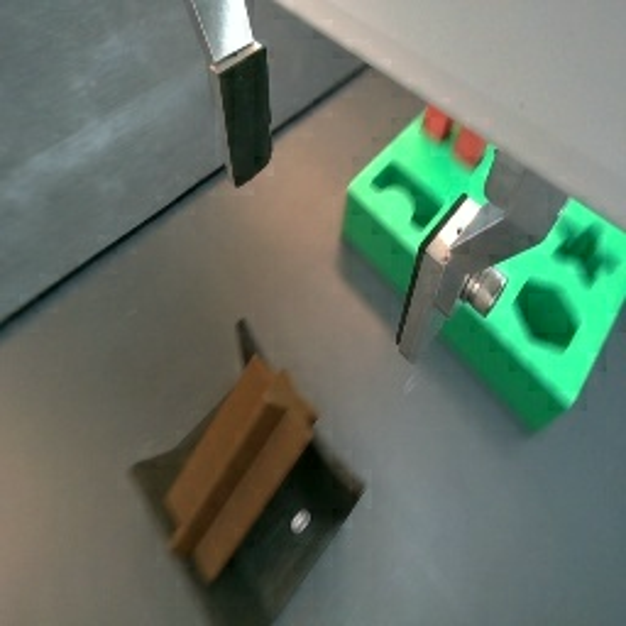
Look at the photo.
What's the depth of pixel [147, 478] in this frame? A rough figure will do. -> 0.26 meters, roughly.
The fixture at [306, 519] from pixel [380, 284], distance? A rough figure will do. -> 0.18 meters or so.
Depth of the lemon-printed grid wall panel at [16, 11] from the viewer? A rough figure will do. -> I can't see the lemon-printed grid wall panel here.
